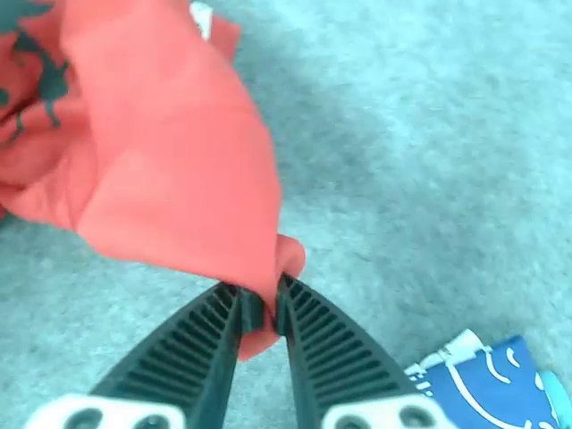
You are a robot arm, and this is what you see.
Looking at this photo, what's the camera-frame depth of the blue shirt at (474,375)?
Approximately 26.1 cm.
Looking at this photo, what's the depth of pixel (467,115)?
Approximately 29.1 cm.
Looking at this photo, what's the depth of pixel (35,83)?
Approximately 22.9 cm.
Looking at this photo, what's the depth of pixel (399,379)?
Approximately 8.5 cm.
